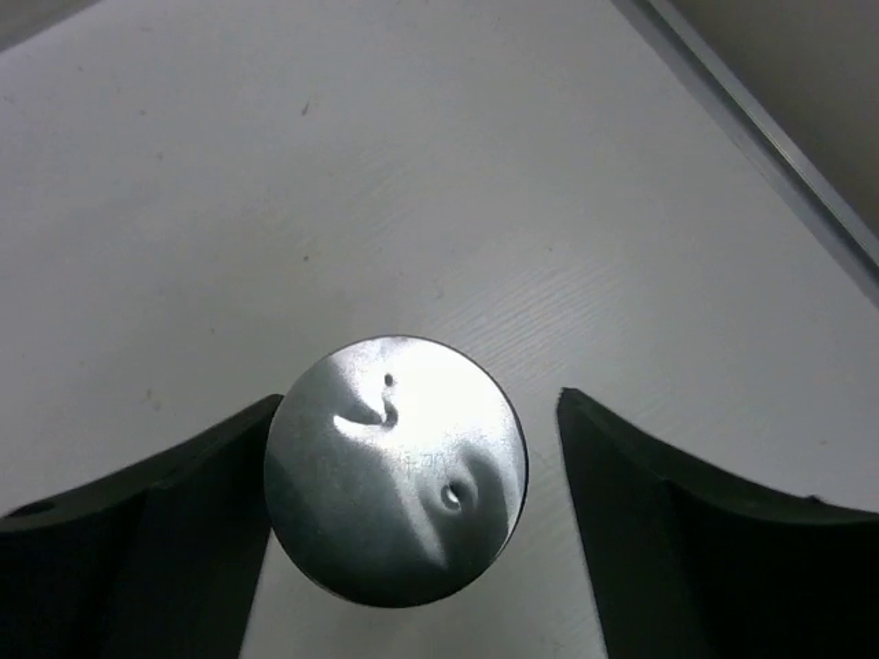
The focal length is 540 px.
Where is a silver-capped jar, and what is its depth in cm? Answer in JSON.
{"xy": [397, 467], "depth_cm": 11.5}
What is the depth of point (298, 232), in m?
0.292
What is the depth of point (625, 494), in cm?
9.4
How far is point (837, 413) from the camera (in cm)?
25.9
